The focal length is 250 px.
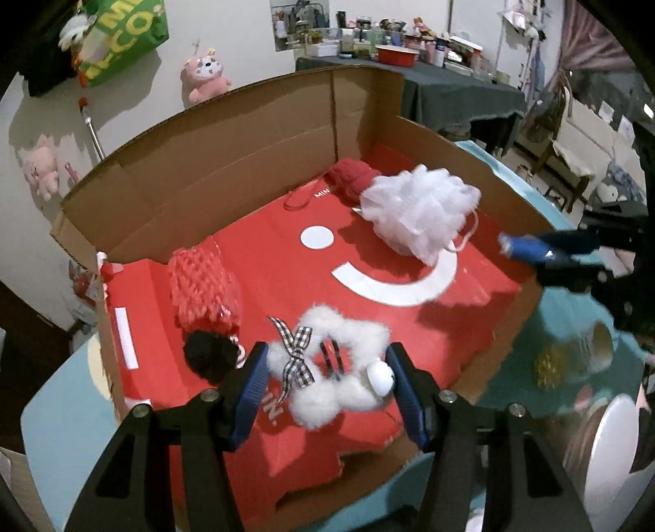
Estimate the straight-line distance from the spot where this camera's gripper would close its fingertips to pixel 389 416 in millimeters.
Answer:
75

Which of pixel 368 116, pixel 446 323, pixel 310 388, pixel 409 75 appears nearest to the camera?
pixel 310 388

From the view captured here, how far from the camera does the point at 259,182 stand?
241mm

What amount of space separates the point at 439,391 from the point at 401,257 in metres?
0.16

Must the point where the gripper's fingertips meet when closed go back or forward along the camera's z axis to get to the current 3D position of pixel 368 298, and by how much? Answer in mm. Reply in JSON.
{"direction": "forward", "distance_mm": 74}

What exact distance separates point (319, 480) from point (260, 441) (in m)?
0.05

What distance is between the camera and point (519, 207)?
0.591 feet

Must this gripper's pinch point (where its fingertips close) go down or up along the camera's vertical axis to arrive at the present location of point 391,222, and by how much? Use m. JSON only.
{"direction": "up", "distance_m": 0.084}

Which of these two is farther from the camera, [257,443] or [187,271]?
[187,271]

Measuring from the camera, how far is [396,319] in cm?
19.5

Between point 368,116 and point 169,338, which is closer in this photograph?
point 169,338

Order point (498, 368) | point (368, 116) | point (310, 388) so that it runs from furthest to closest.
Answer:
point (368, 116) → point (498, 368) → point (310, 388)

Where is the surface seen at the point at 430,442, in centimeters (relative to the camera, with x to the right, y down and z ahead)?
(3.2, 4.9, 6.2)

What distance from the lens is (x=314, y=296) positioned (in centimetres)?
20.8

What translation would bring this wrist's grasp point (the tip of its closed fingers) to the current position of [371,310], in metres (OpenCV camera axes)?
(0.034, -0.013, 0.069)

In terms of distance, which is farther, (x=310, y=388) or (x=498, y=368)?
(x=498, y=368)

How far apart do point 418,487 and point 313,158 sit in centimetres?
32.8

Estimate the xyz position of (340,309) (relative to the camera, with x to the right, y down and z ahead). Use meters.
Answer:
(0.010, 0.020, 0.201)

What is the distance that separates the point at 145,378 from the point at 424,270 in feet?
0.83

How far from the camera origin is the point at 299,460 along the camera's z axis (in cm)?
14.1

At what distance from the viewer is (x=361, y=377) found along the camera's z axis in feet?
0.33

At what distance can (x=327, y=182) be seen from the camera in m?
0.28

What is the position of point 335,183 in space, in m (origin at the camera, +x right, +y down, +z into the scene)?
(0.008, -0.119, 0.280)

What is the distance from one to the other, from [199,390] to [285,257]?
139 mm

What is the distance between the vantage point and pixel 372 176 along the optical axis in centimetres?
24.8

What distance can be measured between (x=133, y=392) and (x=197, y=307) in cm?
8.2

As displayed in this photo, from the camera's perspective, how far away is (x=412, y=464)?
5.50 inches
